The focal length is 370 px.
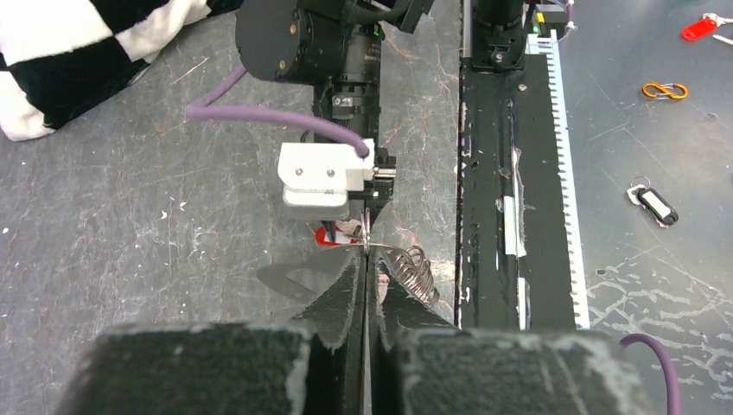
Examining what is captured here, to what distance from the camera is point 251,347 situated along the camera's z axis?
0.107 ft

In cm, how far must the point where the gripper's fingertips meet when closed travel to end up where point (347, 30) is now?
18.2

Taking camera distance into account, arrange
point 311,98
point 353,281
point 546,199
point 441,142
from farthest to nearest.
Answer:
point 311,98 > point 441,142 > point 546,199 > point 353,281

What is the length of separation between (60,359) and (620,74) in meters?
0.739

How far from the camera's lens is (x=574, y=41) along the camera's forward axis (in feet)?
1.677

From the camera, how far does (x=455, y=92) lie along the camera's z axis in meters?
0.494

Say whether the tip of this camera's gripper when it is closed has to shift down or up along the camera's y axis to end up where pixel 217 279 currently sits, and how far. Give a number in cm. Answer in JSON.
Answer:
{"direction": "down", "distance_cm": 6.0}

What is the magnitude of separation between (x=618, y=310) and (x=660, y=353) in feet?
0.185

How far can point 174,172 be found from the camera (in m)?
0.475

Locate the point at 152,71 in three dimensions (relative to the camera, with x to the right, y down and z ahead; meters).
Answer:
(-0.327, -0.204, 0.550)

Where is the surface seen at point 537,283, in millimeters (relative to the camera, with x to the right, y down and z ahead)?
(170, 77, 383)

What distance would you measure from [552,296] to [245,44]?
35.6 centimetres

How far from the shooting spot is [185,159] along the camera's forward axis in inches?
18.96

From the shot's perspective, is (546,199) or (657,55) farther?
(657,55)

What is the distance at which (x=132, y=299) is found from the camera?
41.2 centimetres

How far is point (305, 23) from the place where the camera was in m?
0.222

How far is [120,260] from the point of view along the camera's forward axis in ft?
1.415

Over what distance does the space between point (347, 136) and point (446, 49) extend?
35.5 cm

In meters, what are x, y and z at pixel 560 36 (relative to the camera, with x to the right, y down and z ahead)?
(0.263, -0.240, 0.517)

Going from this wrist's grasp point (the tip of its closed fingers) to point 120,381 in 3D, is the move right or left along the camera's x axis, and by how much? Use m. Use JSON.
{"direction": "left", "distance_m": 0.019}

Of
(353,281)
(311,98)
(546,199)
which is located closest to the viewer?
(353,281)

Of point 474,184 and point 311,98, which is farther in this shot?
point 311,98

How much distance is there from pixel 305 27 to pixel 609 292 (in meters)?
0.372

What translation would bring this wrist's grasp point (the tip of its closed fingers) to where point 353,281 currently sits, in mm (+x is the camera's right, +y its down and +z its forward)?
(-3, 2, -42)

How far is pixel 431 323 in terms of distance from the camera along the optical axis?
0.078 meters

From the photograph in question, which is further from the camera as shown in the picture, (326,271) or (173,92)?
(173,92)

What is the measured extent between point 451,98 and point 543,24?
188 millimetres
